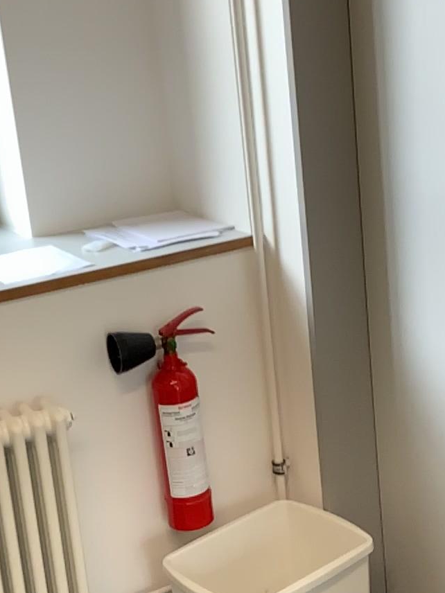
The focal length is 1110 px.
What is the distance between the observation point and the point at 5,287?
2.42 metres

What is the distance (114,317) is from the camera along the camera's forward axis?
255 cm

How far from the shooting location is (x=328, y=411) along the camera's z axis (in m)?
2.57

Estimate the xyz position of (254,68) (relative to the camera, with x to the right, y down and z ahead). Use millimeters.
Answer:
(74, -516, 2506)

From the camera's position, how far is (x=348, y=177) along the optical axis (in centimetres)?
243

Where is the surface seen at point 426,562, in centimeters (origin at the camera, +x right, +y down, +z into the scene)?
(47, 61, 259)

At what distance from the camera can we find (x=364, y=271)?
8.14 ft

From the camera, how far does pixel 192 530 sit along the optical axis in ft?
8.68

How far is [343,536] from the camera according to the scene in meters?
2.64

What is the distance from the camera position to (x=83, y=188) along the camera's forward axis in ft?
9.65

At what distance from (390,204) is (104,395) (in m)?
0.78

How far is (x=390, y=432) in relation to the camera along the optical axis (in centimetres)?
256

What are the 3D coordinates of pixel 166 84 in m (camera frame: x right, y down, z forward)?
(-0.14, -0.55, 2.88)
